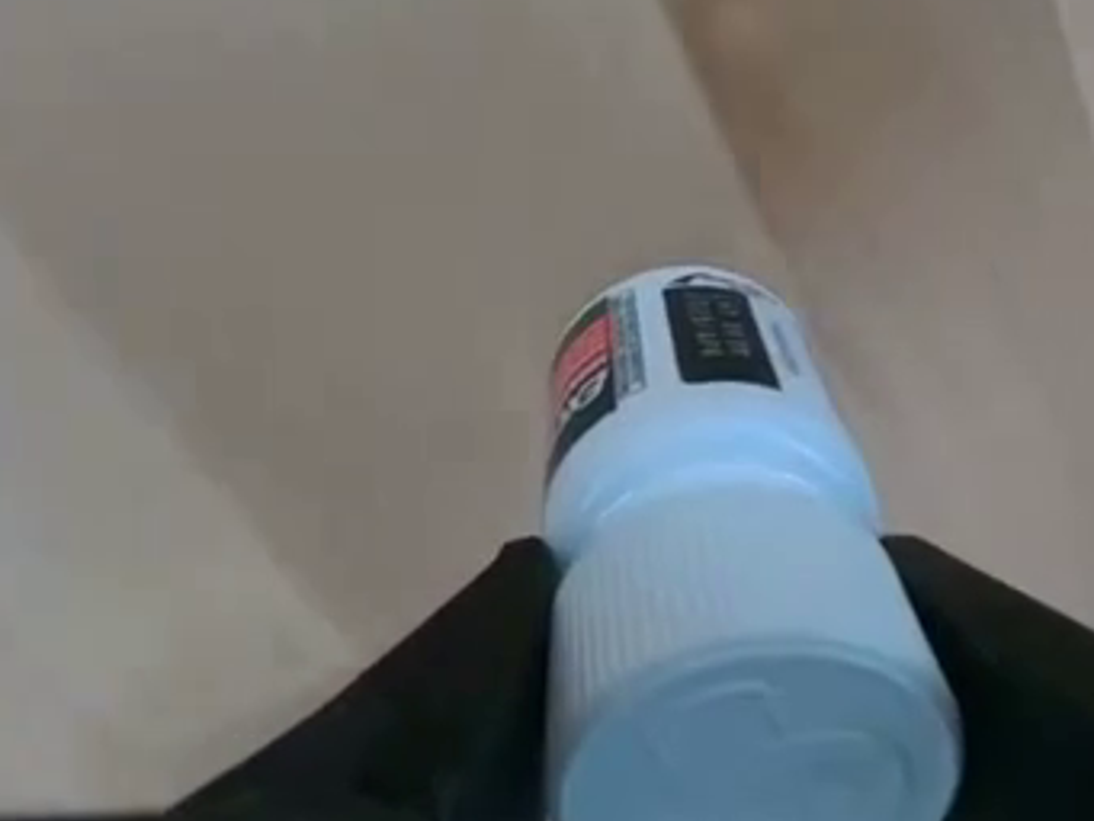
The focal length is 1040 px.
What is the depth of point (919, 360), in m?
0.164
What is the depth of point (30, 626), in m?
0.173
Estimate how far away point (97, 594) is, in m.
0.171
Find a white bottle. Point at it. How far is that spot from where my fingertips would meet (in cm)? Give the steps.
Where the fingertips would meet: at (731, 597), depth ≈ 10.9 cm
White bottle: at (755, 723), depth ≈ 7.4 cm
Ahead = object depth - fingertip depth = 7.4 - 10.9 = -3.5 cm
Right of the fingertips ≈ -0.2 cm
Down from the fingertips ≈ 0.3 cm
Total distance = √(ahead² + right² + down²) = √((-3.5)² + (-0.2)² + 0.3²) = 3.5 cm
